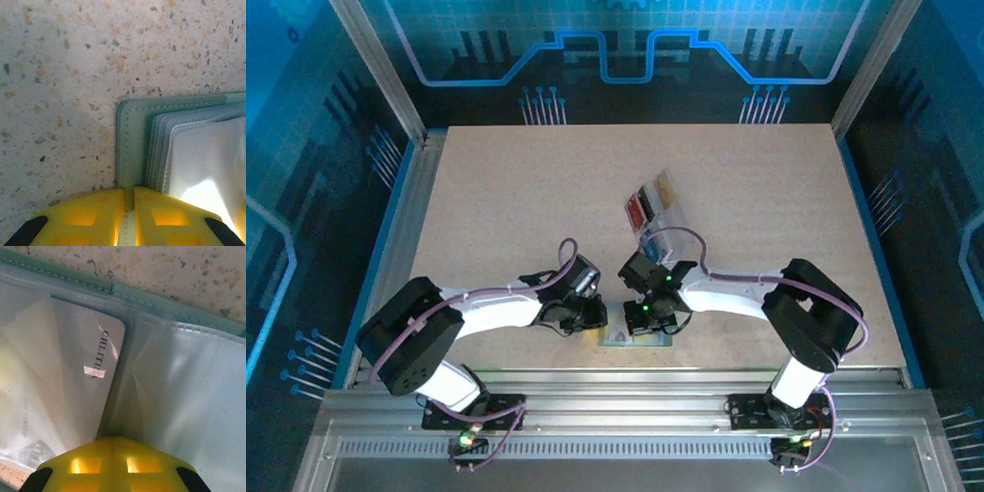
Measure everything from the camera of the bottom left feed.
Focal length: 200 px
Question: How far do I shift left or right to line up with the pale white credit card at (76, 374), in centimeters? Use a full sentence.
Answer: I need to move sideways to line up with the pale white credit card at (76, 374), and the move is 1.5 centimeters to the left.

